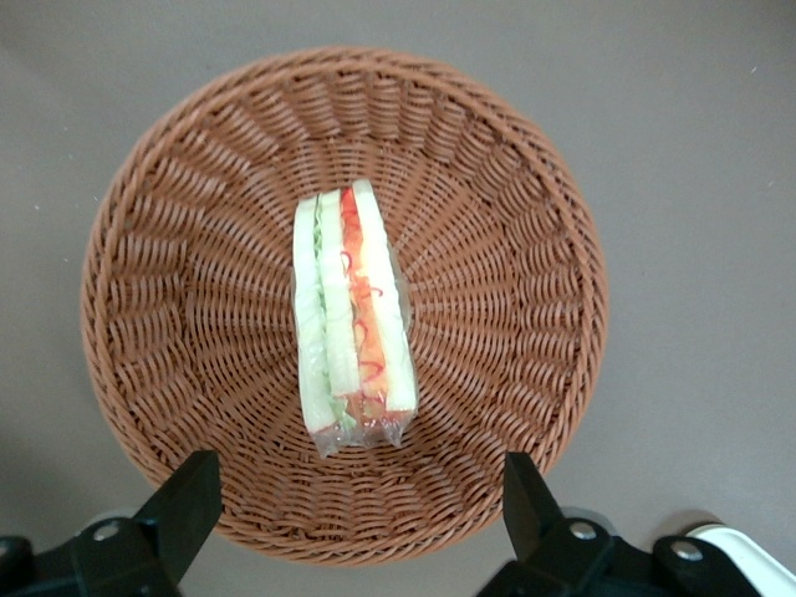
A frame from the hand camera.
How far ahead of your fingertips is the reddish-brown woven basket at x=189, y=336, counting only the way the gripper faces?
14.6 cm in the pointing direction.
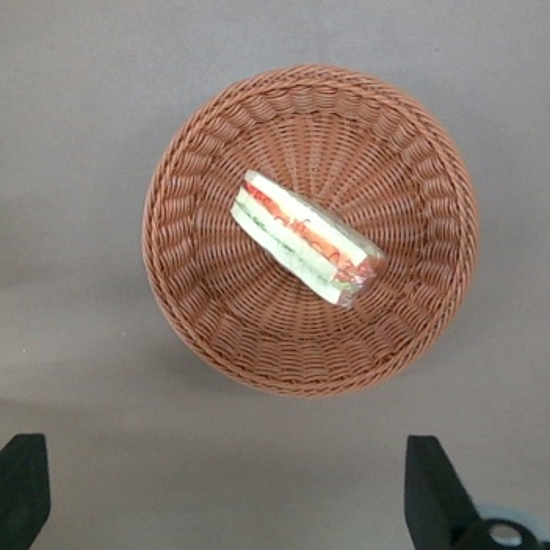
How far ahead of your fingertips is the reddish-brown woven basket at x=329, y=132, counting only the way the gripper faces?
41.1 cm in the pointing direction.
